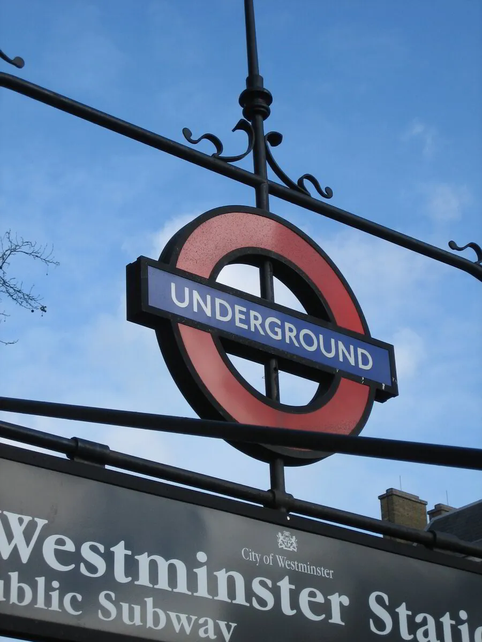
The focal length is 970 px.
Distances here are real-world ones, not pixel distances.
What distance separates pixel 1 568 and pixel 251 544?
845mm

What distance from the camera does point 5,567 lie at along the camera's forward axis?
2.63 m

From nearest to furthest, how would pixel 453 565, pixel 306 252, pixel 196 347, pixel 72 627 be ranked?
pixel 72 627 < pixel 453 565 < pixel 196 347 < pixel 306 252

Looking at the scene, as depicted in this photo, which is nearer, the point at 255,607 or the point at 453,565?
the point at 255,607

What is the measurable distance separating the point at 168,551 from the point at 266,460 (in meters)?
1.34

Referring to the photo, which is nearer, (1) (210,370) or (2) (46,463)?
(2) (46,463)

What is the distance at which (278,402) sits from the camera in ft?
14.9

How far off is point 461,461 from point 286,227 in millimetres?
3848

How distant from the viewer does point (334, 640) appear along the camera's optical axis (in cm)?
312

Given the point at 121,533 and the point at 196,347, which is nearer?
the point at 121,533

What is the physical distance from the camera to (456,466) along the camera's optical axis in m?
1.43

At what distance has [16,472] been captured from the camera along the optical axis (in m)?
2.80

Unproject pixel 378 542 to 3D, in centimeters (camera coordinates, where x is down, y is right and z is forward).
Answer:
(78, 49, 343)

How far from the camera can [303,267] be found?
5195 millimetres

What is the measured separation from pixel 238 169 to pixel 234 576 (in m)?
2.53

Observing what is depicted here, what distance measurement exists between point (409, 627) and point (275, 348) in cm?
159

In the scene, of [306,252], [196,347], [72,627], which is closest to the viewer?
[72,627]

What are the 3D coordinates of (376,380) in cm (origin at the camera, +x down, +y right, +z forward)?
(30, 70, 497)

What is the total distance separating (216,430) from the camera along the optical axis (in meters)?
1.70

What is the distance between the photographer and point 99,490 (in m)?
2.93

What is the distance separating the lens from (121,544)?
2855mm

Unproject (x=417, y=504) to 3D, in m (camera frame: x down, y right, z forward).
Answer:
(5.28, 5.06, 27.78)

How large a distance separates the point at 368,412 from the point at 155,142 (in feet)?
5.60
